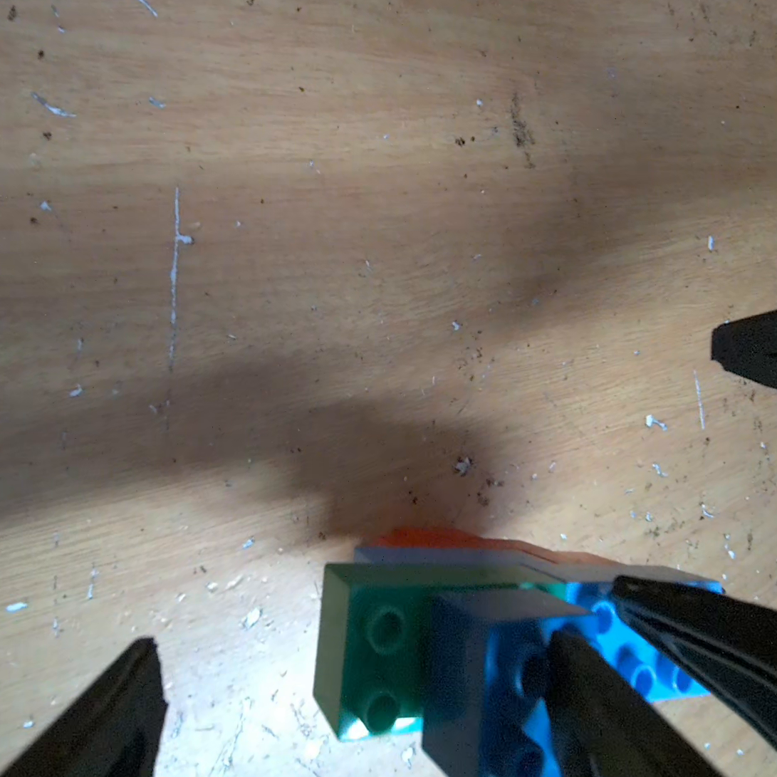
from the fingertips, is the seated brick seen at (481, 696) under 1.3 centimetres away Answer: no
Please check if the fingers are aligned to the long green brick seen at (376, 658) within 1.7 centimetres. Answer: yes
